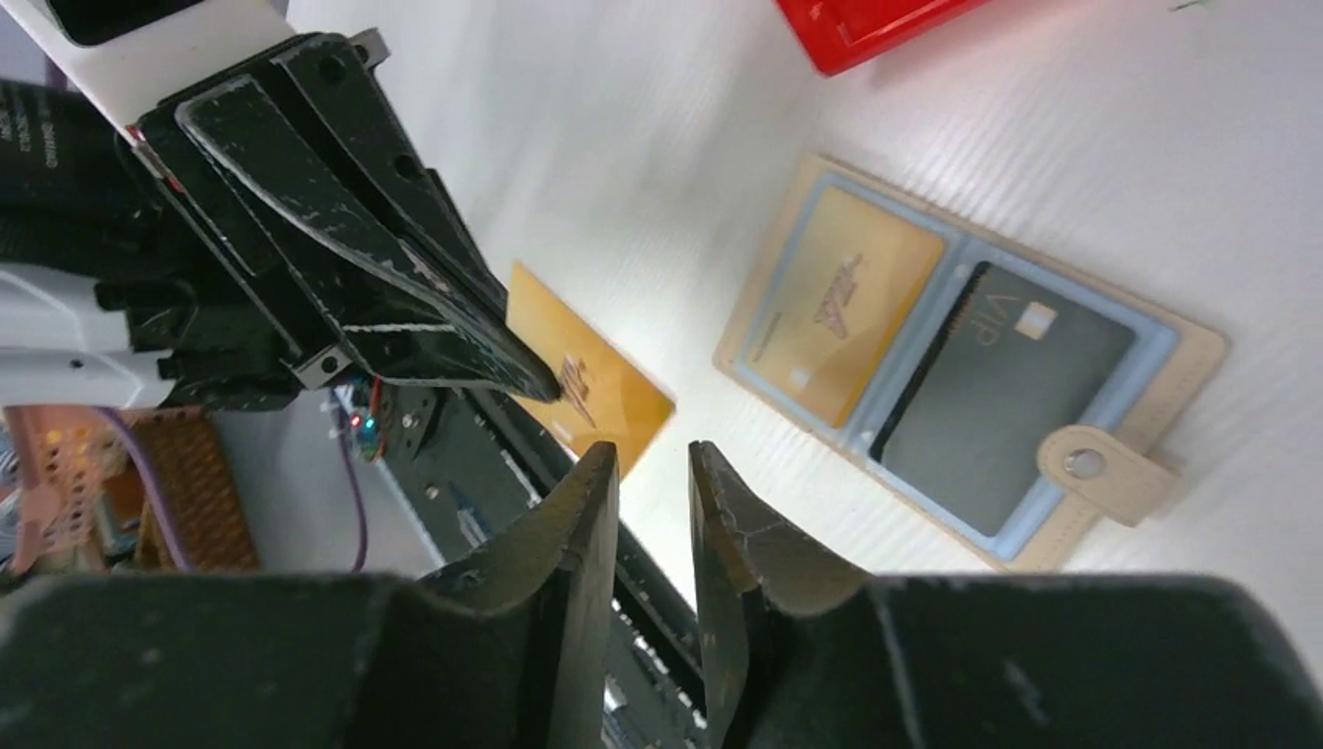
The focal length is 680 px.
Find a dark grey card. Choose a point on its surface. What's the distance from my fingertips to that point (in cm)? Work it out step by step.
Where the fingertips would meet: at (651, 453), depth: about 15.0 cm
Dark grey card: at (1007, 390), depth: about 23.4 cm
Forward = object depth - fingertip depth = 23.4 - 15.0 = 8.4 cm
Right of the fingertips: about 12.3 cm
Down from the fingertips: about -1.2 cm
Distance = sqrt(forward^2 + right^2 + down^2) = sqrt(8.4^2 + 12.3^2 + (-1.2)^2) = 14.9 cm
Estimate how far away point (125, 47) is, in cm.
18.0
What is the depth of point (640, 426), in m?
0.178
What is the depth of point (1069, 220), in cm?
22.4
